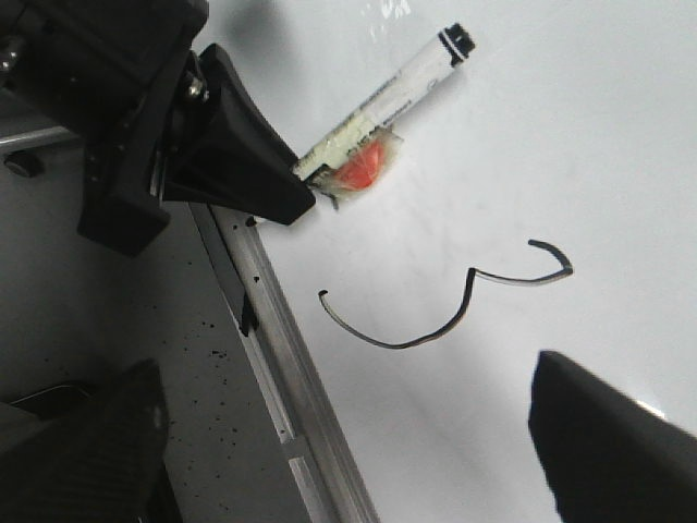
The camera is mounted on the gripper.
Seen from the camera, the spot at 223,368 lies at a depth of 1151 millimeters.
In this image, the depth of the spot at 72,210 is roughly 1210 millimeters.
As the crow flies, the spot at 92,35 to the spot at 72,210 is 1174 millimeters.
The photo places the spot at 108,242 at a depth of 173 millimeters.
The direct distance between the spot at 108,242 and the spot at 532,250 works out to 164 millimeters.
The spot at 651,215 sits 206 millimeters from the camera.
